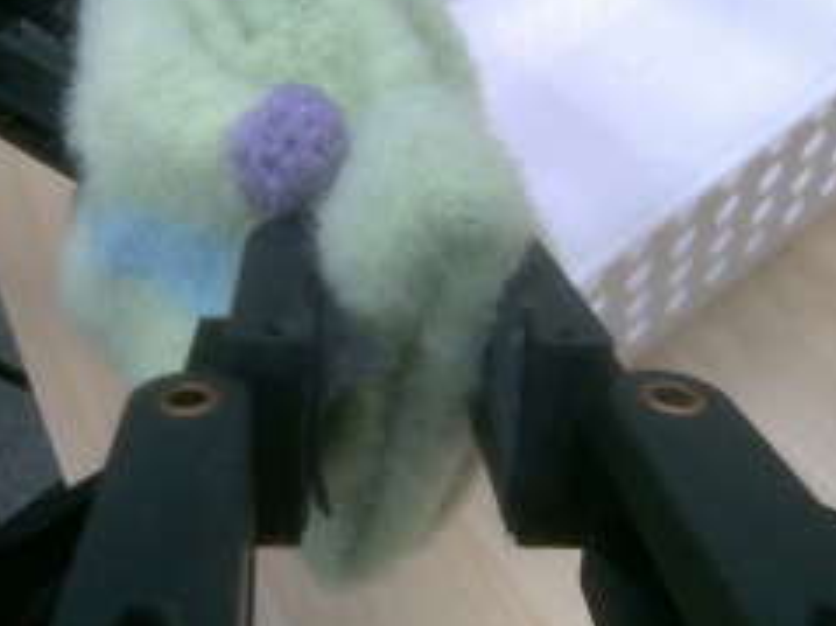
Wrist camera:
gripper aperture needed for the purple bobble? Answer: Approx. 1.5cm
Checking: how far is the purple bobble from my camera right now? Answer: Approx. 9.2cm
